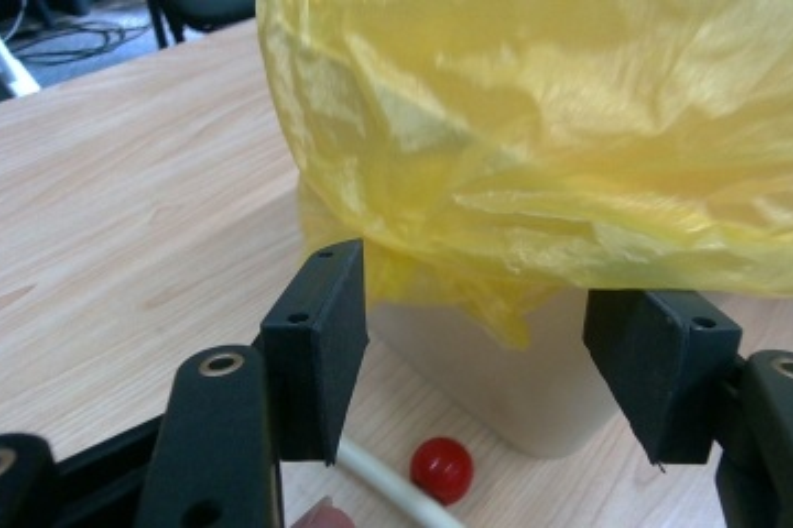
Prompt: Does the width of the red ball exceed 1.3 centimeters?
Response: Yes.

